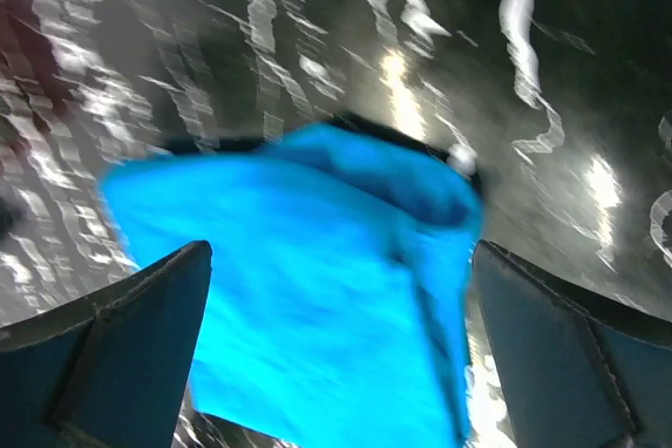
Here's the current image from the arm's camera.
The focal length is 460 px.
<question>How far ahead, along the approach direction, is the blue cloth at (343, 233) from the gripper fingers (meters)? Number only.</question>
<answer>0.031</answer>
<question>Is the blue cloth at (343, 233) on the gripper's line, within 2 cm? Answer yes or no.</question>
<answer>No.</answer>
